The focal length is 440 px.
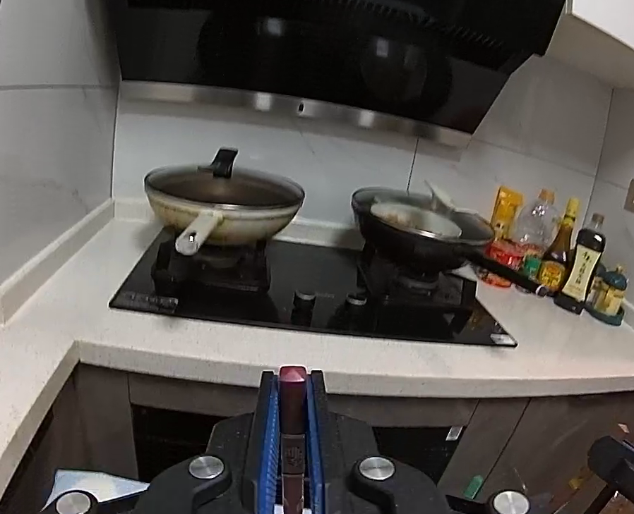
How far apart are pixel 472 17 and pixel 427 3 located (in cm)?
9.3

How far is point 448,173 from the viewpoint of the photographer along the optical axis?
45.69 inches

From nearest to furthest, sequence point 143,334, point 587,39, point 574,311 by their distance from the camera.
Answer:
point 143,334, point 587,39, point 574,311

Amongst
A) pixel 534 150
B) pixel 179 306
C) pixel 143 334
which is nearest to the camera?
pixel 143 334

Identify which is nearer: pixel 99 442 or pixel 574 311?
pixel 99 442

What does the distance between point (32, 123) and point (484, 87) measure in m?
0.95

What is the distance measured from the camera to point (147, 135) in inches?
40.76

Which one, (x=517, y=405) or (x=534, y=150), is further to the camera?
(x=534, y=150)

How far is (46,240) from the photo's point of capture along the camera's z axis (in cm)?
70.7

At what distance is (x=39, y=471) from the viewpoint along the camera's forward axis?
415 millimetres

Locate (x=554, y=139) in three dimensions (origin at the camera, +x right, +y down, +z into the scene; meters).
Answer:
(0.731, -0.363, 1.156)

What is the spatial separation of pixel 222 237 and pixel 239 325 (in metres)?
0.17

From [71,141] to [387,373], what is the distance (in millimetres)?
742

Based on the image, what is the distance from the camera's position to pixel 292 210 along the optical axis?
2.680 ft

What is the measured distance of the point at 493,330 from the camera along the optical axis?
32.58 inches

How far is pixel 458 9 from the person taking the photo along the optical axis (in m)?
0.69

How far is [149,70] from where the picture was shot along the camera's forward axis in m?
0.90

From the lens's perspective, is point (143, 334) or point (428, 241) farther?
point (428, 241)

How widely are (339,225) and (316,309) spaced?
427mm

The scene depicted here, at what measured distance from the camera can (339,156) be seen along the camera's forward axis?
111.4cm

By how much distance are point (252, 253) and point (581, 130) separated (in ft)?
3.55

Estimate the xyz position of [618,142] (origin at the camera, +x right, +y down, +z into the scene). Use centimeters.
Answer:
(96.1, -36.7, 110.5)

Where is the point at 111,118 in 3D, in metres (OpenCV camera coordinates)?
(-0.516, -0.356, 0.974)
